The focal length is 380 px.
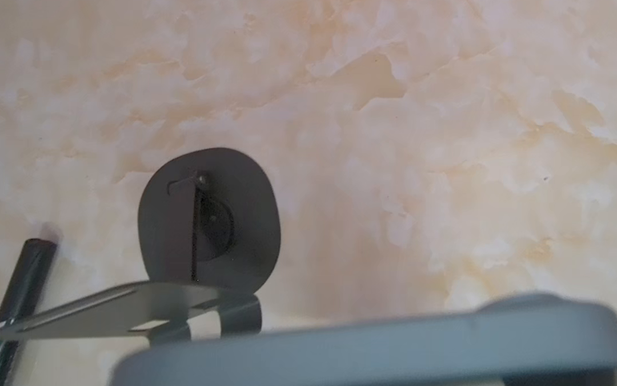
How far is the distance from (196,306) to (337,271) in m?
0.071

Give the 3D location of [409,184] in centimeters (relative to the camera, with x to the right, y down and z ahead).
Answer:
(5.6, -0.4, 20.4)

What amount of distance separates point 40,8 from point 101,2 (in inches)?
1.62

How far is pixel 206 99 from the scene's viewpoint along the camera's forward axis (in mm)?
234

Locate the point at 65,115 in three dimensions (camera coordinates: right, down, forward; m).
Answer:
(-0.143, -0.046, 0.258)

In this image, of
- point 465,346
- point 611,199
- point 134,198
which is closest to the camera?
point 465,346

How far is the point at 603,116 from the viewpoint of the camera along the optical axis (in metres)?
0.176

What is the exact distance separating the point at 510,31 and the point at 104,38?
0.791 feet

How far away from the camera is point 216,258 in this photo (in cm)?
23.3

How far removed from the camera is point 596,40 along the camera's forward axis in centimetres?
17.5

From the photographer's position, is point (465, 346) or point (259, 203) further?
point (259, 203)

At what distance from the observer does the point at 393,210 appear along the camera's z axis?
8.14 inches

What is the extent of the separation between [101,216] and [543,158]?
252 millimetres

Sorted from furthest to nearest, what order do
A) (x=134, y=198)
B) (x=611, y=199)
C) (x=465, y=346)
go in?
(x=134, y=198) → (x=611, y=199) → (x=465, y=346)

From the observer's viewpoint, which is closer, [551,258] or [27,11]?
[551,258]

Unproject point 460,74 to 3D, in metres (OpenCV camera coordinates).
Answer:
(0.084, -0.061, 0.195)

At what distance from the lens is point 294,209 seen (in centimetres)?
22.2

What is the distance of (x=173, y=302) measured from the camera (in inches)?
6.53

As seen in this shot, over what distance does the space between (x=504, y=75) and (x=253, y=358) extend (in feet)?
0.639

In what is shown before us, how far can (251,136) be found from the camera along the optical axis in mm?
227

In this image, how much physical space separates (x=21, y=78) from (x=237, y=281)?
0.593 feet

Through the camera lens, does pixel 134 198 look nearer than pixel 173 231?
No

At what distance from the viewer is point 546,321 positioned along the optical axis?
0.046 metres
